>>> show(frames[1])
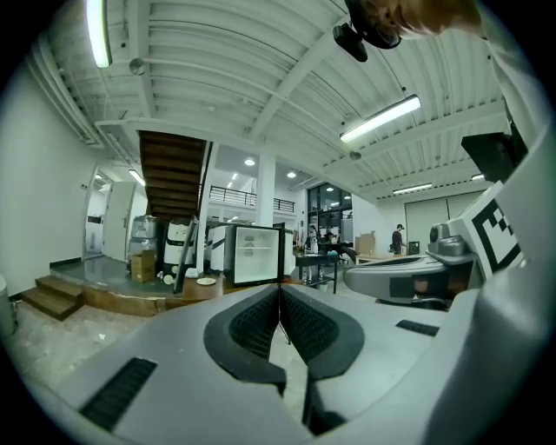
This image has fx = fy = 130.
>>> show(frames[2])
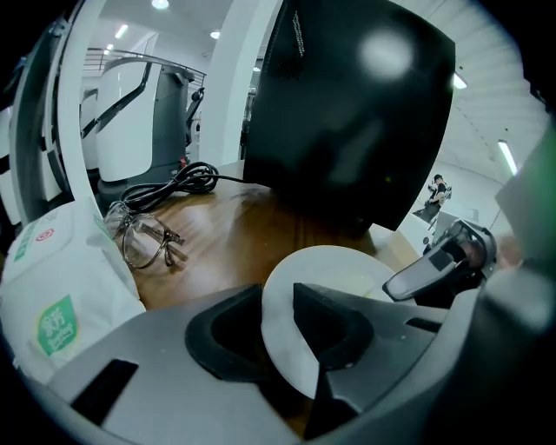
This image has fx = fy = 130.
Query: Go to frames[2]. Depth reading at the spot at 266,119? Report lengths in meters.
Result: 0.25 m
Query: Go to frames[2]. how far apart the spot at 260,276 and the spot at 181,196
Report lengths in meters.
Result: 0.30 m
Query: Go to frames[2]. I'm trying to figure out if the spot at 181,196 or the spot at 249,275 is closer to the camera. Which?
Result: The spot at 249,275
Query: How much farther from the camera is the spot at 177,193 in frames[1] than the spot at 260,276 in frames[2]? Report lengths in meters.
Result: 3.20 m
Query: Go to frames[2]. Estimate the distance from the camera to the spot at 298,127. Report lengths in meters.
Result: 0.25 m
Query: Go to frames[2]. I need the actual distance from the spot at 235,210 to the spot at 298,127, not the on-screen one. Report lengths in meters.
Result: 0.24 m
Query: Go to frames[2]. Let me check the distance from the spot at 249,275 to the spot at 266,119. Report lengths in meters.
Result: 0.32 m
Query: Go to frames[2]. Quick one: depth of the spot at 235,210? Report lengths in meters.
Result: 0.30 m
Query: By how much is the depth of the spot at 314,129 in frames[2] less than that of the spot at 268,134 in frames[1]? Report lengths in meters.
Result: 2.50 m
